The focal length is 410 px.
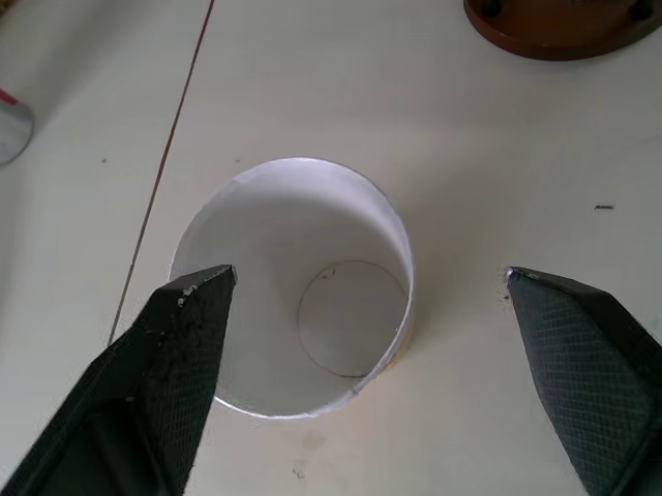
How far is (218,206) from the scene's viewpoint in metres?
0.122

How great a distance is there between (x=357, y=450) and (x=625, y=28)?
21.5 centimetres

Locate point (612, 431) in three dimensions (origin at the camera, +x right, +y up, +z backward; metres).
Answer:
(0.045, -0.029, -0.064)

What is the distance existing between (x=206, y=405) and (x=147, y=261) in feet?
0.533

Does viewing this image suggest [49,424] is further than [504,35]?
No

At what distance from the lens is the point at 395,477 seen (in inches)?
6.26

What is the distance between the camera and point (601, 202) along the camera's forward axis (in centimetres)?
16.6

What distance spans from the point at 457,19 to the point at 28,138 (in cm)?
28.2

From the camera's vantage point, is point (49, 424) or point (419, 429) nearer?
point (49, 424)

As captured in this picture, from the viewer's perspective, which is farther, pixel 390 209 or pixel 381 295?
pixel 381 295

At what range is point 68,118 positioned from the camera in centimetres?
27.1

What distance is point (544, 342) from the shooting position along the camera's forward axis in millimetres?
83

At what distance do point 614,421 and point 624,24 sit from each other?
189 millimetres

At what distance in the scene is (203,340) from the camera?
78 millimetres

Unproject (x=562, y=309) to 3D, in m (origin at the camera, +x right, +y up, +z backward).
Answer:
(0.044, -0.012, -0.077)

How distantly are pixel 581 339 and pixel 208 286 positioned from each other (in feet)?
0.230

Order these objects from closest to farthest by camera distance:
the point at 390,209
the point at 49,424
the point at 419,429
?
the point at 49,424 → the point at 390,209 → the point at 419,429

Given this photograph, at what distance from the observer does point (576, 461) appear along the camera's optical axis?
73 millimetres

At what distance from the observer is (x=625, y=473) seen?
0.062 meters

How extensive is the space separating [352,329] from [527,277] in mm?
100

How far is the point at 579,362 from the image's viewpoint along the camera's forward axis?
0.071 meters

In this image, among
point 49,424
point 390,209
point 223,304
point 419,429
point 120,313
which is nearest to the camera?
point 49,424

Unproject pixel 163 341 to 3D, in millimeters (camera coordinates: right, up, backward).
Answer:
(-26, -14, -63)
